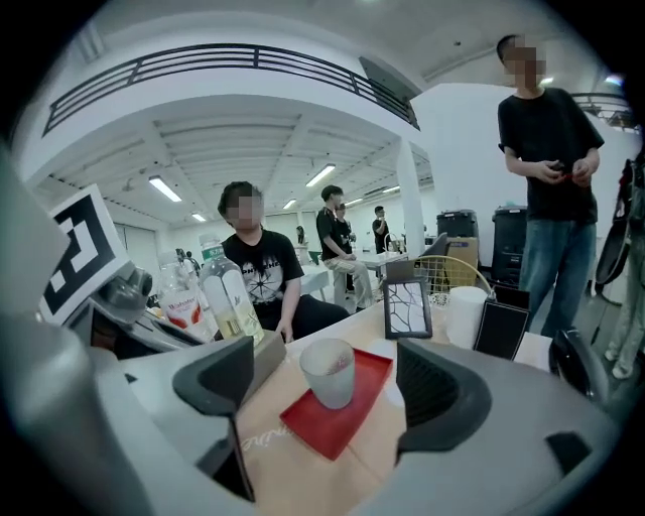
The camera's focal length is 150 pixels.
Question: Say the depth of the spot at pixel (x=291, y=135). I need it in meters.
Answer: 1.888 m

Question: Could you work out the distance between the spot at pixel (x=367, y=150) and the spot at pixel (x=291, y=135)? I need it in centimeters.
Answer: 160.3 cm

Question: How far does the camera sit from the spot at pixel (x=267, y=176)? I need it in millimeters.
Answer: 3135 mm

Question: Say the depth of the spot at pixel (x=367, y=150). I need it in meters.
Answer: 2.628 m

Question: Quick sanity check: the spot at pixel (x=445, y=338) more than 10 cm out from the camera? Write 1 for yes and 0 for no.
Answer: 1

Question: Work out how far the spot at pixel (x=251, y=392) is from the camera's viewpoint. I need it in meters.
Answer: 0.214 m

